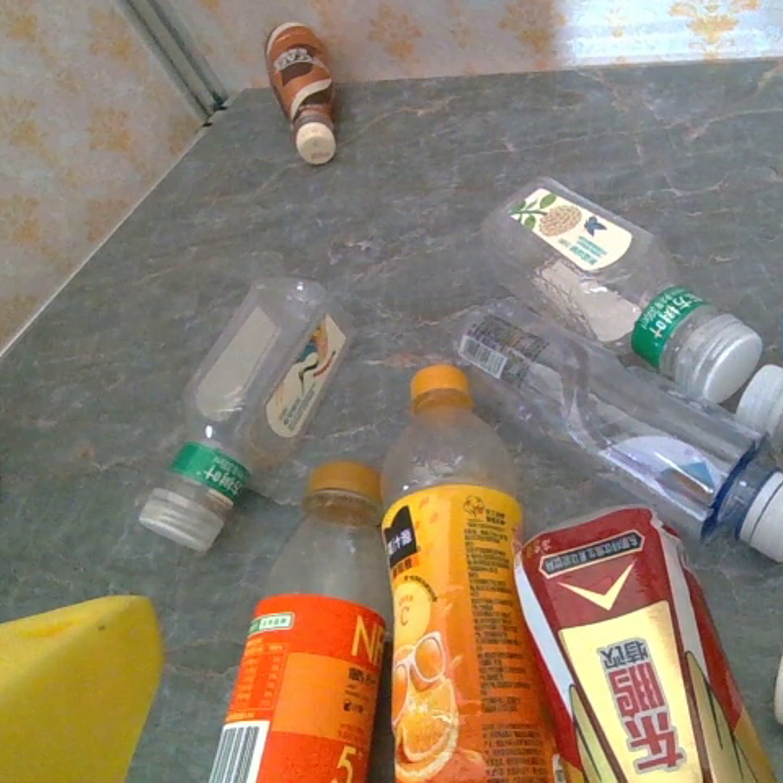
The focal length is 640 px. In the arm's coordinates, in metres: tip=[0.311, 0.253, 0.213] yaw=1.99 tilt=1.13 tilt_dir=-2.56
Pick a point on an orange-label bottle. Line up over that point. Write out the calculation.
Orange-label bottle: pixel (297, 685)
Where the gripper would land: (610, 750)
Error right in the picture ≈ -0.115 m
Error up in the picture ≈ 0.026 m
Picture right, in the arm's axes = (cos(yaw), sin(yaw)) = (cos(1.99), sin(1.99)) = (-0.407, 0.913)
Picture up, in the arm's axes = (-sin(yaw), cos(yaw)) = (-0.913, -0.407)
Move = error right × picture right + error up × picture up = -0.115 × (-0.407, 0.913) + 0.026 × (-0.913, -0.407) = (0.023, -0.116) m
Goal = tip + move = (0.311, 0.253) + (0.023, -0.116) = (0.334, 0.137) m
Distance to move = √(0.023² + (-0.116)²) = 0.118 m
Already lined up (within 0.02 m)? 0.118 ≥ 0.02, so no
